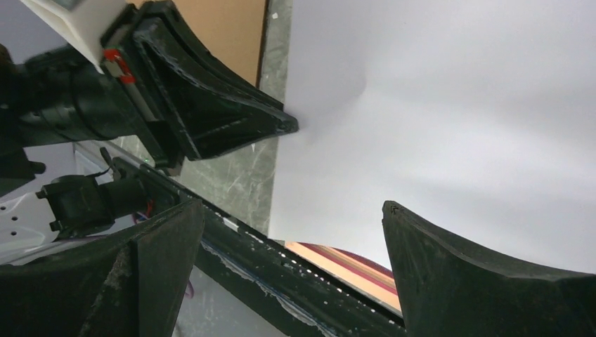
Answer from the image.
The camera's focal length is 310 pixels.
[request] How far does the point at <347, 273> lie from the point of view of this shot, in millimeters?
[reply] 307
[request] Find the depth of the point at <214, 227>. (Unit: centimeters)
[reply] 44.8
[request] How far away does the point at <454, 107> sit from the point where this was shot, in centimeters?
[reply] 23.5
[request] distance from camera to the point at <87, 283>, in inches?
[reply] 2.7
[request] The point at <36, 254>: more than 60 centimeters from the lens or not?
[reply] Nope
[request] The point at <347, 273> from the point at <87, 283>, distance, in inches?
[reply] 10.6
